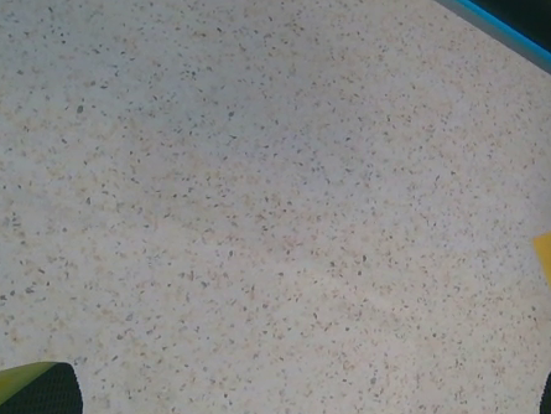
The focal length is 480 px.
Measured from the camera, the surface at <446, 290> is 37 cm away.
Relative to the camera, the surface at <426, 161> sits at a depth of 39 cm.
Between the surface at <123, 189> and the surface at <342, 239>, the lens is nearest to the surface at <123, 189>.
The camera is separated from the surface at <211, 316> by 29 cm.
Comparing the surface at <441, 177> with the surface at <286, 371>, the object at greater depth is the surface at <441, 177>.
